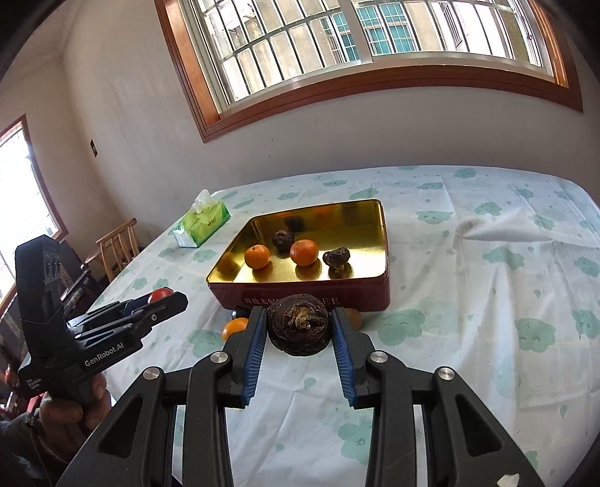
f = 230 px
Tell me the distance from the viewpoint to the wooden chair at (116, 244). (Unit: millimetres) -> 1138 mm.
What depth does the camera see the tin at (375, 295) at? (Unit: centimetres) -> 23.0 cm.
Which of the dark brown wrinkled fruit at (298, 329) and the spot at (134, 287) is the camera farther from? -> The spot at (134, 287).
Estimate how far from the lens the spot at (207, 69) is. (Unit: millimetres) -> 777 mm.
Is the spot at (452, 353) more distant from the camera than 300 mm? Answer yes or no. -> No.
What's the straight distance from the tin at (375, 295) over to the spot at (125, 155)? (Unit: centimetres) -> 200.7 cm.
